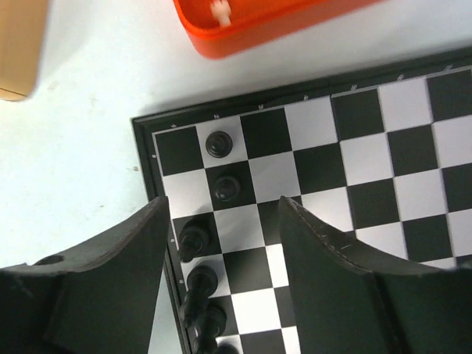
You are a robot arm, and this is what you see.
[request] How far does the hand have to reach forward to get level with the round-headed black pawn at pixel (219, 141)? In millimeters, please. Number only.
[reply] 83
[request] Measure the sideways offset of the round-headed black pawn at pixel (219, 141) from the jaws. In millimeters, please.
[reply] 4 left
[request] the depth at the board at pixel (368, 147)? In millimeters, please. Number only.
[reply] 234
[request] Based on this wrist cam shot, is the board at pixel (368, 147) left of where the TCP is now?
[reply] No
